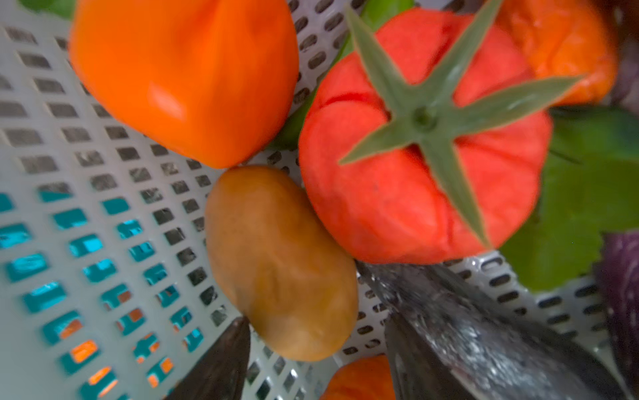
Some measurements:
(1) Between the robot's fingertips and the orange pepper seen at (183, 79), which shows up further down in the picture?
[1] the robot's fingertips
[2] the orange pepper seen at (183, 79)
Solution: [1] the robot's fingertips
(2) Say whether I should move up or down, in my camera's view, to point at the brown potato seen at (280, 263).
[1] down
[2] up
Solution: [2] up
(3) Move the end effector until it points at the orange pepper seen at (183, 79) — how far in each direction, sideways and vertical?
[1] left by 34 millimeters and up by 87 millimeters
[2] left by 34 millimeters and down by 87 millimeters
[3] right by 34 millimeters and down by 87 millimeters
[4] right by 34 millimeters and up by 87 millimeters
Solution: [1] left by 34 millimeters and up by 87 millimeters
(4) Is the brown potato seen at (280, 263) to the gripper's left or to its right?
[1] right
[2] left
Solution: [2] left
